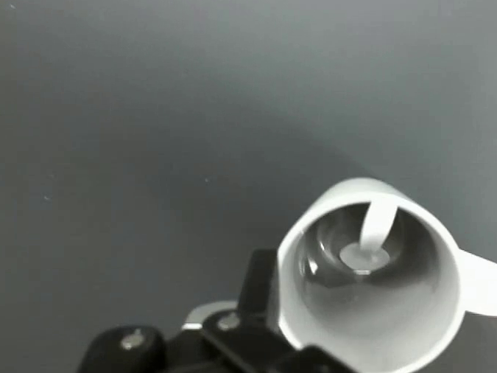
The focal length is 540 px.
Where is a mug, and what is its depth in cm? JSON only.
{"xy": [380, 282], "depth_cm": 34.4}
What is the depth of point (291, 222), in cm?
36.2
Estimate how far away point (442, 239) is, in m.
0.229
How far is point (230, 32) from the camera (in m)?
0.343
